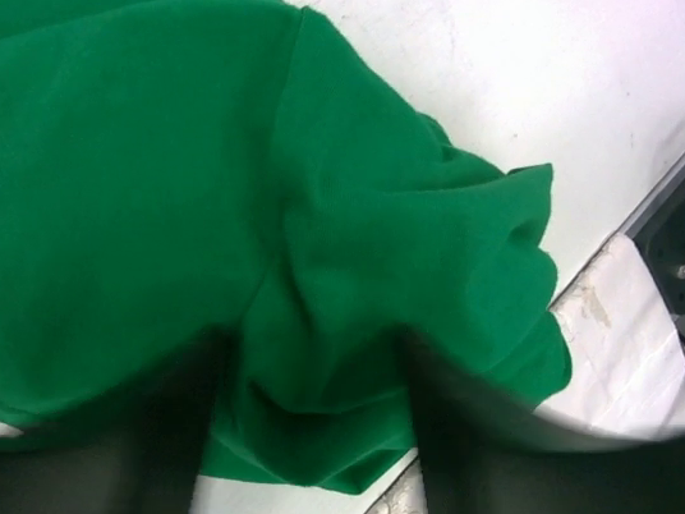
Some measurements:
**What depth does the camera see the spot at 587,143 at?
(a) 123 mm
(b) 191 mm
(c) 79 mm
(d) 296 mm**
d

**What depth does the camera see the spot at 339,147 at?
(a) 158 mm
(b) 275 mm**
a

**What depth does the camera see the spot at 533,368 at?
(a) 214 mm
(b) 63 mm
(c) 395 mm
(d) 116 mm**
a

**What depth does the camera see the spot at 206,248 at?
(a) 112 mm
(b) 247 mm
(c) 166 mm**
c

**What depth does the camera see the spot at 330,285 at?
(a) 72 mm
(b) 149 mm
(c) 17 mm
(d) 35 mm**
b

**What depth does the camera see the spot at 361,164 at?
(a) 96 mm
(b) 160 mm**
b

